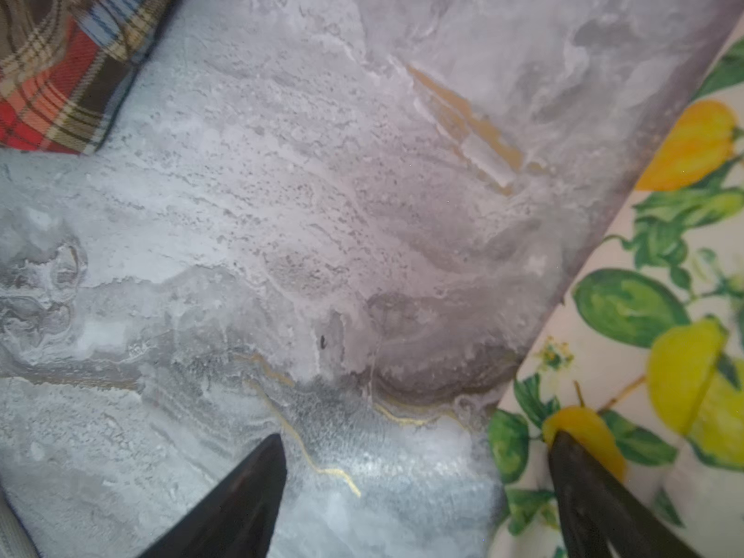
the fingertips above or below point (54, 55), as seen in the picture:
below
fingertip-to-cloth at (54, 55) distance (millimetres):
193
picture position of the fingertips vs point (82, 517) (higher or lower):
higher
